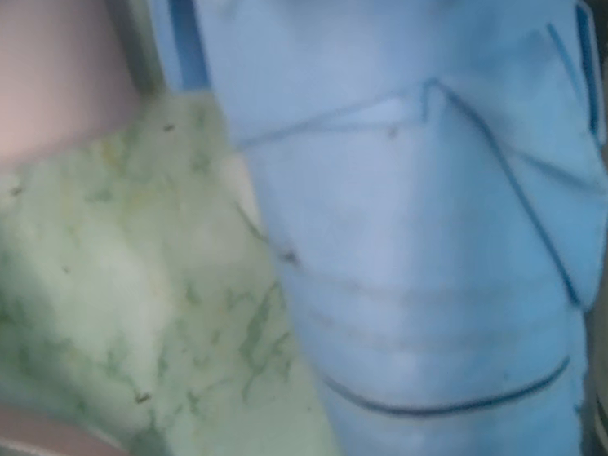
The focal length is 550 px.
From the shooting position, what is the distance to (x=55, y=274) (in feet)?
0.382

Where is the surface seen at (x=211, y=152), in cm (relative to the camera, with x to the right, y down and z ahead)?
(-1.6, -1.4, 10.9)

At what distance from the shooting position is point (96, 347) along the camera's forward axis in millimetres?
121

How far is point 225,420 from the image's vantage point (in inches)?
5.08

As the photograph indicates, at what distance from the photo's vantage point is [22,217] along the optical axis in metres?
0.113

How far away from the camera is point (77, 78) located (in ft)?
0.283

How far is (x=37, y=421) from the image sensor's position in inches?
4.78

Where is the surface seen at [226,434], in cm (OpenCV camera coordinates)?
(-1.4, 4.0, 13.0)

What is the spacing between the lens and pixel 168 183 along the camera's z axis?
111 millimetres

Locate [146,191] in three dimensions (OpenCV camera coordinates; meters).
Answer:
(-0.027, -0.007, 0.111)

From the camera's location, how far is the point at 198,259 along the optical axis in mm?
116

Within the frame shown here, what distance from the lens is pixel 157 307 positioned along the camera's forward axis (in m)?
0.119
